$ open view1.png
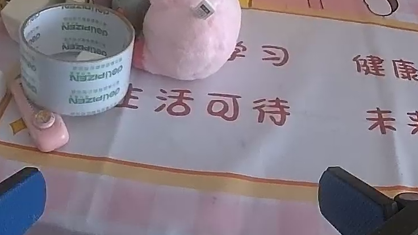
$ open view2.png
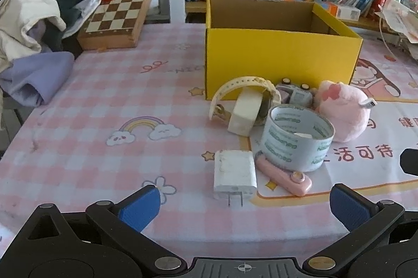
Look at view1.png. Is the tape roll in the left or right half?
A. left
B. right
A
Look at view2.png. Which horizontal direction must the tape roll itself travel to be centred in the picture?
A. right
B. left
B
